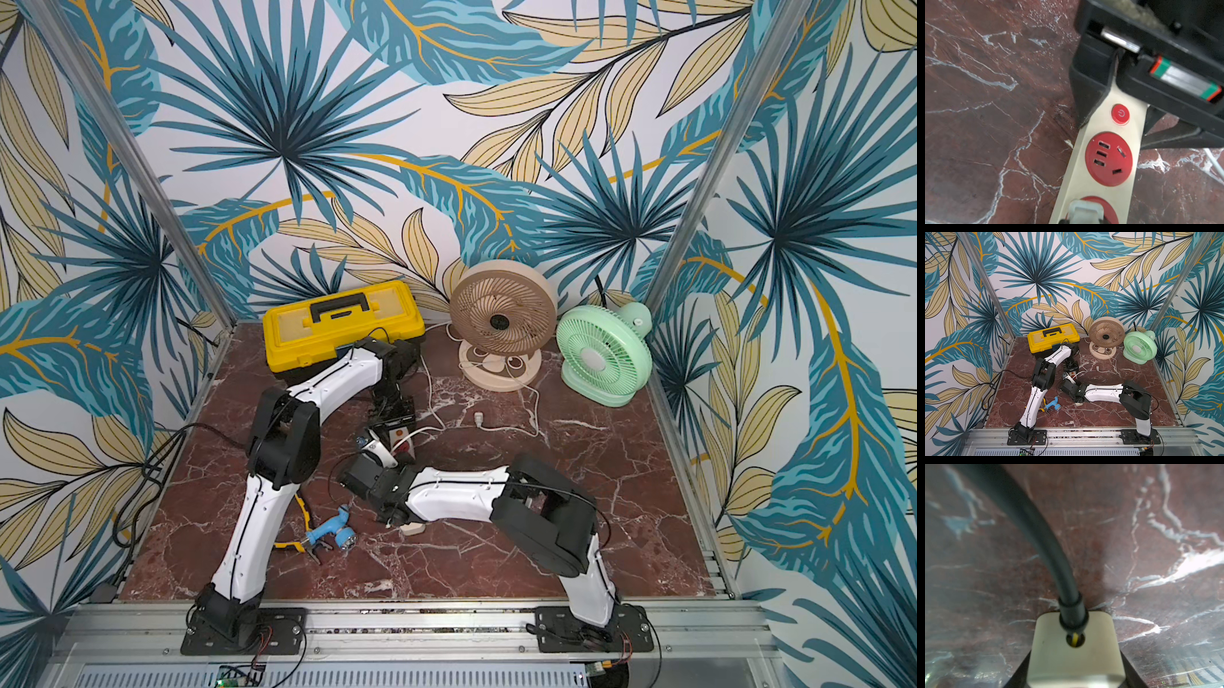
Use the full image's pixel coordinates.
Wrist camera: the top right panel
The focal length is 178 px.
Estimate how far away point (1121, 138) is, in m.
0.133
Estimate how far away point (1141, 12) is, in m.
0.067
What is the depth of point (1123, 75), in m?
0.078
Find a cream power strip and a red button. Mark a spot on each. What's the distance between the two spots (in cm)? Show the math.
Cream power strip: at (1075, 179), depth ~ 11.9 cm
Red button: at (1120, 113), depth ~ 13.9 cm
Offset across the image ~ 5.4 cm
Depth offset = 13.9 - 11.9 = 2.0 cm
Distance = sqrt(offset across the image**2 + depth offset**2) = sqrt(5.4**2 + 2.0**2) = 5.8 cm
